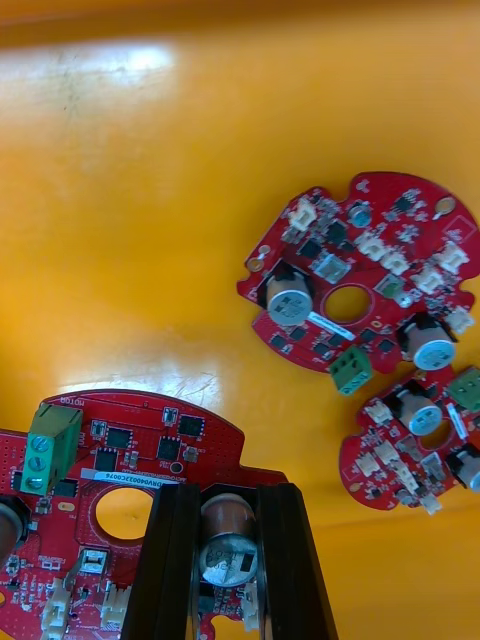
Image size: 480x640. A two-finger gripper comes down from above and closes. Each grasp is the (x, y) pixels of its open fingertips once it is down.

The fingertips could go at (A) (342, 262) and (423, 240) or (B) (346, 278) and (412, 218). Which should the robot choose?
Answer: B

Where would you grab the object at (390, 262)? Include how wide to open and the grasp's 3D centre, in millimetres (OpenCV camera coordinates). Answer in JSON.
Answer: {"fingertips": [[354, 280], [412, 220]], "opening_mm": 29, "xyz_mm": [55, -21, 143]}

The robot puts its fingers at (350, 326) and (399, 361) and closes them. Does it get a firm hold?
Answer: No

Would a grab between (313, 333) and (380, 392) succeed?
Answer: No

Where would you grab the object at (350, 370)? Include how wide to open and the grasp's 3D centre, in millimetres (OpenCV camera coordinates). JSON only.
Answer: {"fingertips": [[323, 347], [372, 380]], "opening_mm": 32, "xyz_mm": [52, 24, 173]}

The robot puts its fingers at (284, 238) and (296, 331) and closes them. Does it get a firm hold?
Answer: Yes

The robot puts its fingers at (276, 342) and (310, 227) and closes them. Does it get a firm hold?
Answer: Yes

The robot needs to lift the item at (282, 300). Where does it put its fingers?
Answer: [[237, 298], [337, 279]]

